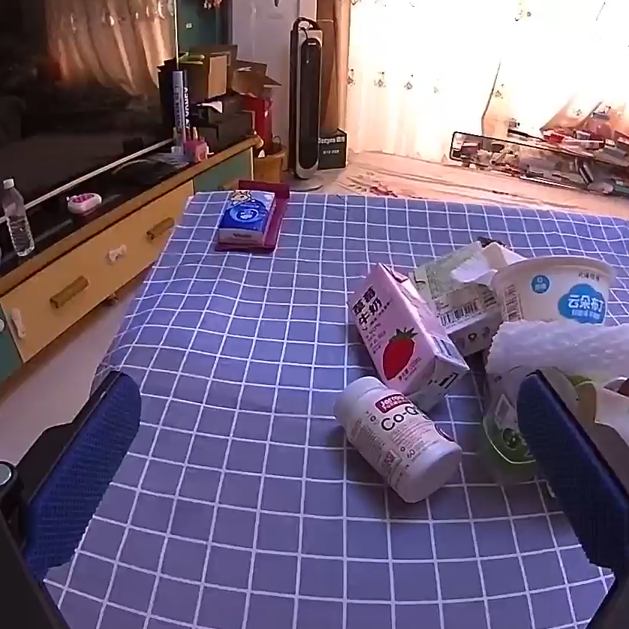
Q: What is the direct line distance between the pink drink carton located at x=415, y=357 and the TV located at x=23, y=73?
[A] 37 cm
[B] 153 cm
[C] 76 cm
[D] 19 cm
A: B
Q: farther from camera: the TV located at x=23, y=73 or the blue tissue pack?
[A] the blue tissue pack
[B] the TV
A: B
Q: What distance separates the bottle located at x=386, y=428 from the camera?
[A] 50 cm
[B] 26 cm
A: B
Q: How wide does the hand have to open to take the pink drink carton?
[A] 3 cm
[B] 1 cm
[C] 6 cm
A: C
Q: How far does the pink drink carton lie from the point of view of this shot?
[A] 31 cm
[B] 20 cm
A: A
